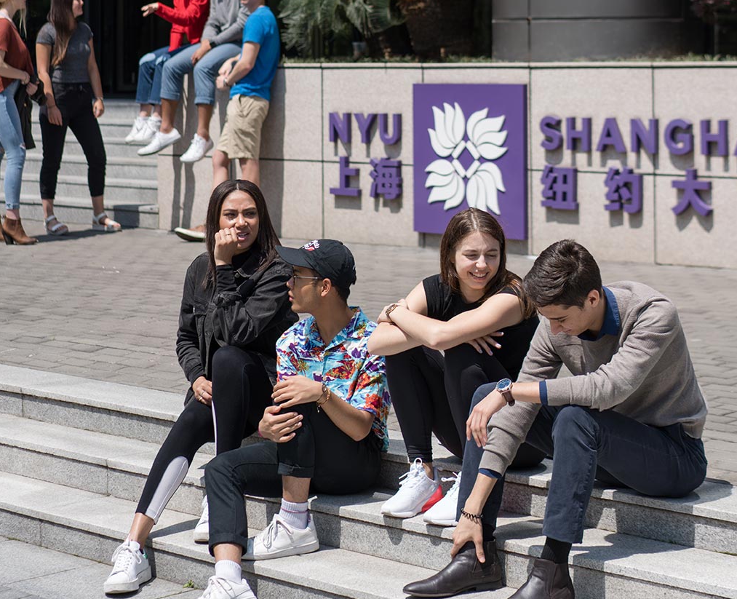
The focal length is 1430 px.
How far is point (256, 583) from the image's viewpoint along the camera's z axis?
5.17 meters

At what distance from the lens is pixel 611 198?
424 inches

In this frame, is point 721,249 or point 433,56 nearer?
point 721,249

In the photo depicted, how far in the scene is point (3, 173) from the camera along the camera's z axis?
1484 cm

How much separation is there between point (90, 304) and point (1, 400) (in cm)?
241

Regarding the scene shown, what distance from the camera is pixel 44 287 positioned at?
33.3 ft

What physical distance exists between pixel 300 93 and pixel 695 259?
12.8ft

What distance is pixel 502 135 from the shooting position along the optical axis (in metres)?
11.3

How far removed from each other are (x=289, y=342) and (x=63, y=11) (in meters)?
7.77

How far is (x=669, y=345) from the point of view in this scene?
15.1 ft

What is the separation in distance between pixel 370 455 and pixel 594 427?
3.74 feet

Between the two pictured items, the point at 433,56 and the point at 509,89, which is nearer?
the point at 509,89

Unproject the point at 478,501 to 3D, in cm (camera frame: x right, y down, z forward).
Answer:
(36, 66, 467)

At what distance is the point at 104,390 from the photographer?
6.75m

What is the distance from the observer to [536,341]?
16.2 ft

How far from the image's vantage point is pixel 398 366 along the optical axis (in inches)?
206

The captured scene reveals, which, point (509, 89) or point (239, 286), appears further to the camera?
point (509, 89)

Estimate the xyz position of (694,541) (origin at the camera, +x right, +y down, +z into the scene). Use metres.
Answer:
(1.07, 0.79, 4.69)

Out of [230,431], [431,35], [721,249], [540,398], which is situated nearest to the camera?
[540,398]

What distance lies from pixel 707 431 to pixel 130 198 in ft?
29.3

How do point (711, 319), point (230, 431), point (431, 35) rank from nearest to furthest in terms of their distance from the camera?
1. point (230, 431)
2. point (711, 319)
3. point (431, 35)

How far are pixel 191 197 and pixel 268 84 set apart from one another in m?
1.38

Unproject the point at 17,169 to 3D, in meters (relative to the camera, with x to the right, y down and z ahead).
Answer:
(-2.98, -1.10, 12.17)
